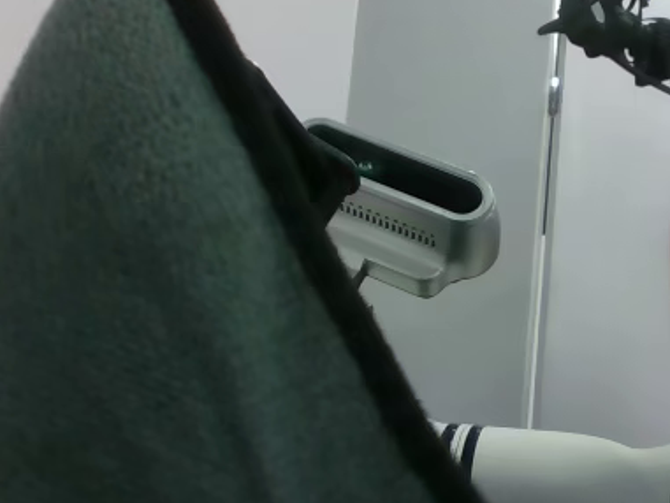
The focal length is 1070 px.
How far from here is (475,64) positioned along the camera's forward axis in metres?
1.473

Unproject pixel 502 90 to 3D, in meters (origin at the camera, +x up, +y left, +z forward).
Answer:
(0.218, -0.226, 1.445)

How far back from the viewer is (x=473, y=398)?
1.342 metres

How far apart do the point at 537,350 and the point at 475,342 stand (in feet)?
0.263

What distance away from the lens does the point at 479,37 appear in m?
1.485

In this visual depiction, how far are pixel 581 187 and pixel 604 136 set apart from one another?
0.248 feet

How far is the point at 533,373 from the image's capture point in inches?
52.07

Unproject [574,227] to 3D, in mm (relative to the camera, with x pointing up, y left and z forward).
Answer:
(31, -307, 1362)

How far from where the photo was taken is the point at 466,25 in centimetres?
149.9

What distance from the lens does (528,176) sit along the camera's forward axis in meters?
1.394

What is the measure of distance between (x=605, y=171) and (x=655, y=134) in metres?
0.079

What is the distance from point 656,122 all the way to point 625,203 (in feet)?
0.385

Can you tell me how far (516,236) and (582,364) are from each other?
188mm

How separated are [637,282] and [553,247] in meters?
0.116

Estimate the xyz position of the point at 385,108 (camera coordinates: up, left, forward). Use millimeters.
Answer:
(201, -72, 1509)

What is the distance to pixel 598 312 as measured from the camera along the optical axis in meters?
1.325

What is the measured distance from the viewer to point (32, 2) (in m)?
0.865

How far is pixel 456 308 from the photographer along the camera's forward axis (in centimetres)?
138.1
